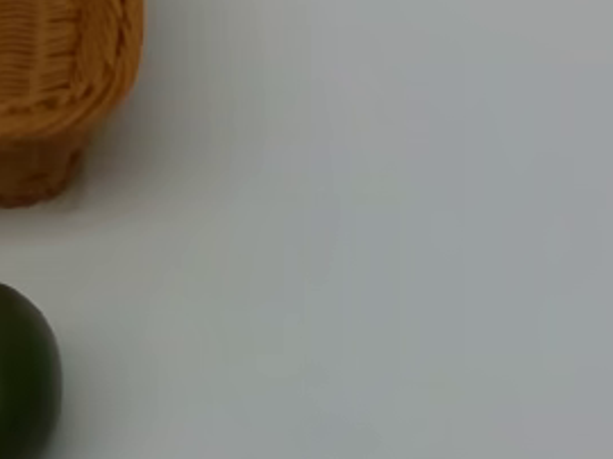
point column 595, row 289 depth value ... 502 millimeters.
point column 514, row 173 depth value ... 547 millimeters.
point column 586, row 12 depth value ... 622 millimeters.
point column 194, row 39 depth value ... 613 millimeters.
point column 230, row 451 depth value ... 447 millimeters.
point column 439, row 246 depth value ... 518 millimeters.
